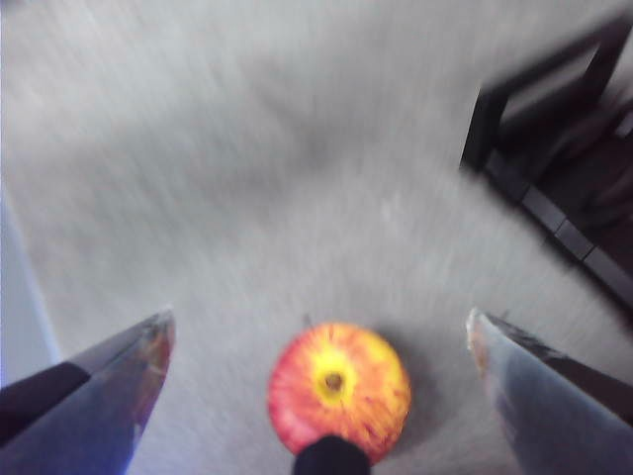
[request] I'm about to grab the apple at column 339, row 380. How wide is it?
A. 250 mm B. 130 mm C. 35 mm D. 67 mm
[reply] D. 67 mm
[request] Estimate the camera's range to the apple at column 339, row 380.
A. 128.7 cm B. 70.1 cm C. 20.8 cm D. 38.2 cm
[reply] C. 20.8 cm
